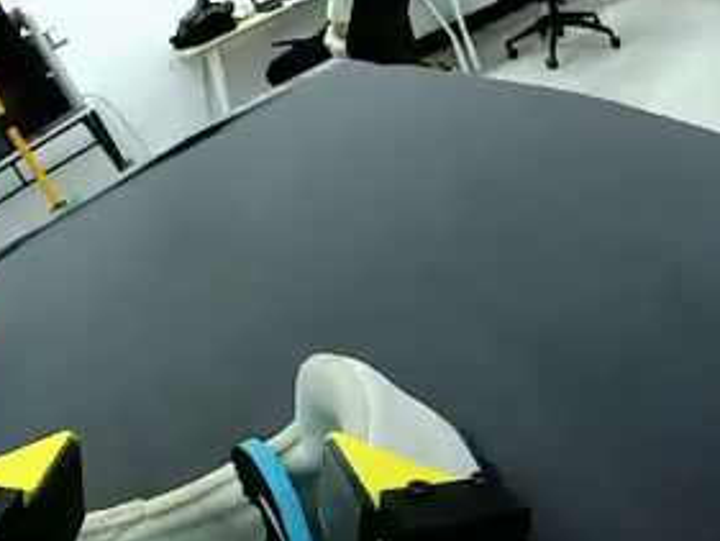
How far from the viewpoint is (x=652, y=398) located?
218 mm

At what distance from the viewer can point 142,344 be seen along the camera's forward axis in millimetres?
390

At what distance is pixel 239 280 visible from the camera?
42.0cm

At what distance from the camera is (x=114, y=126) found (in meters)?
2.737

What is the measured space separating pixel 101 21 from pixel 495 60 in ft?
7.474

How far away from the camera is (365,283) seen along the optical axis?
36.6 cm

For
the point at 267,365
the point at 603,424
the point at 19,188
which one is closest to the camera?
the point at 603,424

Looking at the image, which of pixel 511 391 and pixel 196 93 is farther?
pixel 196 93

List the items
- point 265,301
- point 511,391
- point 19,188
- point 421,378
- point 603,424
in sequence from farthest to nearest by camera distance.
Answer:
point 19,188, point 265,301, point 421,378, point 511,391, point 603,424

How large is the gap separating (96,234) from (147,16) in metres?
2.516

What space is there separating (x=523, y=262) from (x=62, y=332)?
40.1cm

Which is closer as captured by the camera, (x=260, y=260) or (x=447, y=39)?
(x=260, y=260)

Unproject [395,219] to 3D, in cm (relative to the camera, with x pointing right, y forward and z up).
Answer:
(2.8, 41.7, 3.9)

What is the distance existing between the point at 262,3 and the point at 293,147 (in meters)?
2.411

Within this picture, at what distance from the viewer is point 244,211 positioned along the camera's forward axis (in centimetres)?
52.5

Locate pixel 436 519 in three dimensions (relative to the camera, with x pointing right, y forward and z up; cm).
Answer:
(1.4, 7.8, -3.8)

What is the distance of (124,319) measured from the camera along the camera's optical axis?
16.96 inches

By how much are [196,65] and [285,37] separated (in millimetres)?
540

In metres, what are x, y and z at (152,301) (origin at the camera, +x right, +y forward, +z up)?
(-0.177, 0.439, -0.028)

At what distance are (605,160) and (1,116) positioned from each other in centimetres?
242.2

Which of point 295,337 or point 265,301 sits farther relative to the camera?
point 265,301

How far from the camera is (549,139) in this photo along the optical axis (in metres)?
0.429

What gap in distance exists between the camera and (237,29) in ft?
7.837
